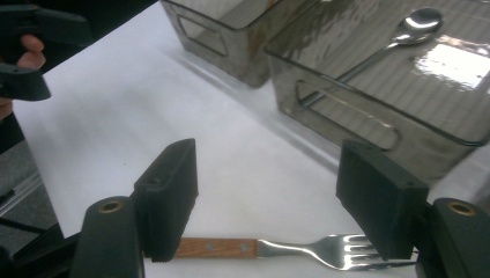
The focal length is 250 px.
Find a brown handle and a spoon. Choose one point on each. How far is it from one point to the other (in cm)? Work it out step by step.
Brown handle: at (220, 248), depth ≈ 18.8 cm
Spoon: at (417, 28), depth ≈ 25.7 cm
Gap across the image ≈ 27.7 cm
Depth gap = 25.7 − 18.8 = 6.9 cm
Distance = √(gap across the image² + depth gap²) = √(27.7² + 6.9²) = 28.5 cm
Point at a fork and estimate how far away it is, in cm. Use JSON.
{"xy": [346, 251], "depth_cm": 18.0}
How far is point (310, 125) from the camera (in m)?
0.234
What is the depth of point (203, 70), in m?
0.322
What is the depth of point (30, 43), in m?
0.219
